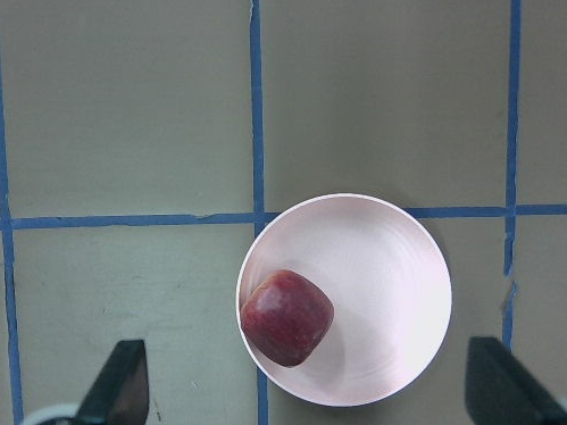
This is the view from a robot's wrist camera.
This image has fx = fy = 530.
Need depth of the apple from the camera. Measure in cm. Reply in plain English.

Maybe 43.3 cm.

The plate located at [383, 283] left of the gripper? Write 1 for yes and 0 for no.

0

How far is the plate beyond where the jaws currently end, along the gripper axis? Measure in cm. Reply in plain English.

Looks like 33.8 cm.

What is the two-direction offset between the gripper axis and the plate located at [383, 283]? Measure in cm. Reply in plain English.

It's 9.1 cm to the right and 8.9 cm down in the gripper's frame.

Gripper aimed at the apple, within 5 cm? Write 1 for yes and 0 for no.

0

